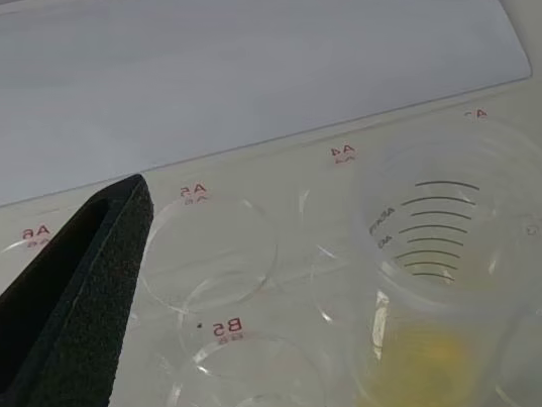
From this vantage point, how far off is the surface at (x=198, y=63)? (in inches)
Roughly 11.1 in from the viewpoint.
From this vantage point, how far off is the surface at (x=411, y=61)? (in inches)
It's roughly 10.8 in from the lens.
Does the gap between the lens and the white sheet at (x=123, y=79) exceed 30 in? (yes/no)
no
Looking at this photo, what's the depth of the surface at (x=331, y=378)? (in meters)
Close to 0.197 m.
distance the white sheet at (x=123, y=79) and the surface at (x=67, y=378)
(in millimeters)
Estimated: 210 mm.
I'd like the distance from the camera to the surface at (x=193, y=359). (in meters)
The depth is 0.208 m.
